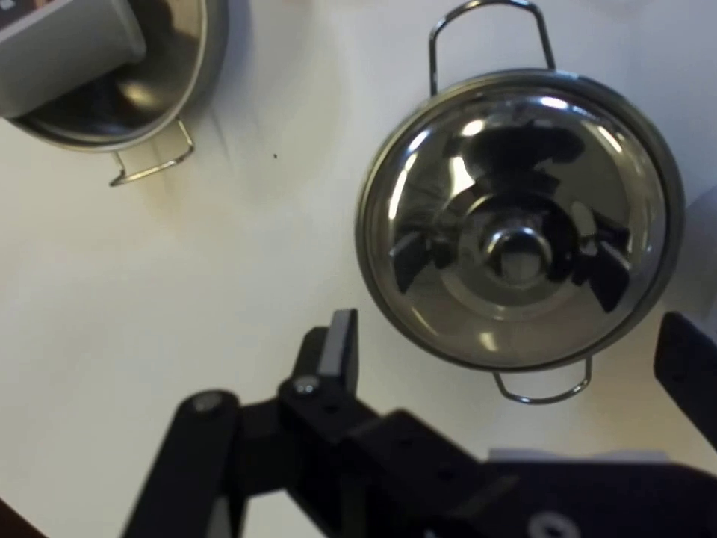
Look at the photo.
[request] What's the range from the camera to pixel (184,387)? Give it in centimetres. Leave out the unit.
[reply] 29.7
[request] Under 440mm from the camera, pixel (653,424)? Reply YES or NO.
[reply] YES
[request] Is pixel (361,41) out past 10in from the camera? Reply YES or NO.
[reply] NO
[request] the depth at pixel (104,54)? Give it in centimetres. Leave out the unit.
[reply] 20.2
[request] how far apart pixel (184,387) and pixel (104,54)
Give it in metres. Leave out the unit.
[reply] 0.167
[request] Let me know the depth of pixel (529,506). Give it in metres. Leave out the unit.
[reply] 0.075
